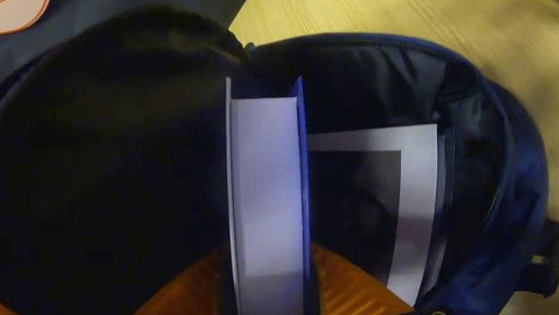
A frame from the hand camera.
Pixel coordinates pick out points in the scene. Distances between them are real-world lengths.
Find the distance between the spot at [357, 309] and the spot at [218, 2].
Answer:
0.562 meters
Give the depth of the spot at [297, 283] relative to the camera.
Answer:
0.118 meters
The spot at [263, 283] is how far from the spot at [246, 301]?
Answer:
0.013 meters
The spot at [263, 283] and the spot at [131, 7]: which one is nearer to the camera?
Answer:
the spot at [263, 283]
Under 0.061 meters from the camera, the spot at [275, 165]? Reply YES or NO.
Answer:
NO
